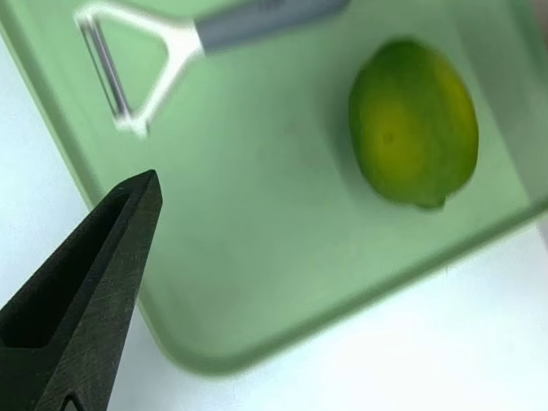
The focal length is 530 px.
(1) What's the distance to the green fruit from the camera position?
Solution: 24 cm.
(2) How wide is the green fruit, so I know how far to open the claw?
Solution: 6 cm.
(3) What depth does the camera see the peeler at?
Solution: 28 cm.
